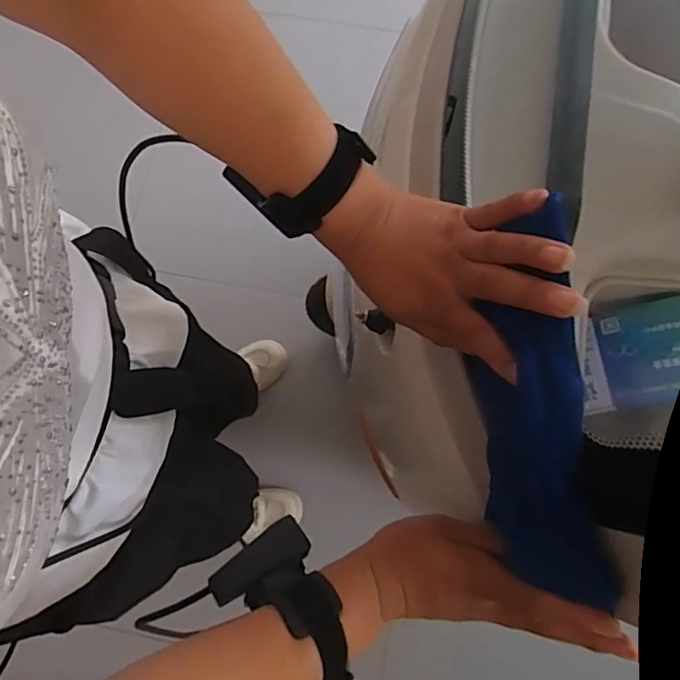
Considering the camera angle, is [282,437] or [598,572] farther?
[282,437]

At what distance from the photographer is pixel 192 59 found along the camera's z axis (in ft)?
0.890

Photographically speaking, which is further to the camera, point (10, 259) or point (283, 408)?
point (283, 408)

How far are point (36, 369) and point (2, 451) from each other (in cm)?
3.1

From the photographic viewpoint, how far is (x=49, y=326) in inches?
8.37

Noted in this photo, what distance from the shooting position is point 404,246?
1.152ft

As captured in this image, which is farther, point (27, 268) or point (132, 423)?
point (132, 423)

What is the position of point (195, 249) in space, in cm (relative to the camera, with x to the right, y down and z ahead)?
(-35.8, -22.4, 136.9)

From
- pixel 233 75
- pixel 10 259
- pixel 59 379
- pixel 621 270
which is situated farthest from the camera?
pixel 621 270

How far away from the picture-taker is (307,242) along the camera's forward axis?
1334 mm

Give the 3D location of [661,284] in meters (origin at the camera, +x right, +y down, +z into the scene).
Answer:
(0.306, -0.053, 0.525)

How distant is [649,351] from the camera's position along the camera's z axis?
20.56 inches

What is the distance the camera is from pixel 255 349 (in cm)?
127.3

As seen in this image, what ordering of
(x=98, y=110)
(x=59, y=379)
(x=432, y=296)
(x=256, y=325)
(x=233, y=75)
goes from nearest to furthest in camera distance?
(x=59, y=379), (x=233, y=75), (x=432, y=296), (x=98, y=110), (x=256, y=325)

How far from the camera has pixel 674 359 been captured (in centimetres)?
50.9

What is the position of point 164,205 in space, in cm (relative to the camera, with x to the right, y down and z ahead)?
(-42.3, -32.5, 133.6)

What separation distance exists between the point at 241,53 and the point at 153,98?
0.051 metres

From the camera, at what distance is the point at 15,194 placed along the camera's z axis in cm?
20.1

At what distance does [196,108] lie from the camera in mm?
287

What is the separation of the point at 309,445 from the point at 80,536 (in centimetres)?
112.6

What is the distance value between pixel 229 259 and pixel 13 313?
120.2 centimetres

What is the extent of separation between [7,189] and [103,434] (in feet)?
0.648

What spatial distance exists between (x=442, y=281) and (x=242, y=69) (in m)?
0.163
